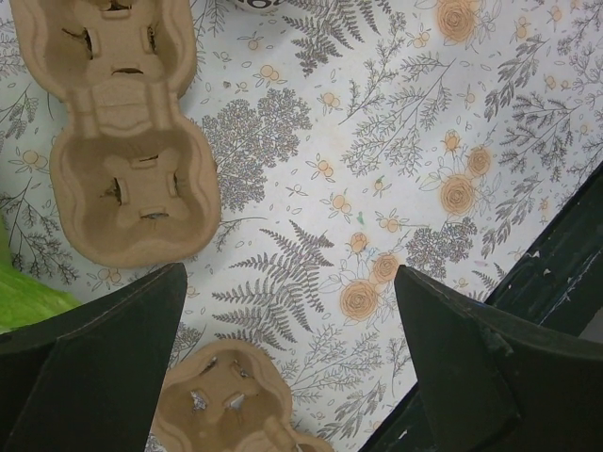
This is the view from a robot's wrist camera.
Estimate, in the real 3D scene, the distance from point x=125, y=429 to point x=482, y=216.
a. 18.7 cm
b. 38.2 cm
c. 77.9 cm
b

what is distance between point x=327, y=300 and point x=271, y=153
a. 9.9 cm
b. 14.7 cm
b

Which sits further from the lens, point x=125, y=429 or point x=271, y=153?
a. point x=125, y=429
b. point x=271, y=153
b

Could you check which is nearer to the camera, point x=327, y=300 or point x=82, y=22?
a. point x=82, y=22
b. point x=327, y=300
a

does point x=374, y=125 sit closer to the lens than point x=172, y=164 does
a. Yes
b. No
b

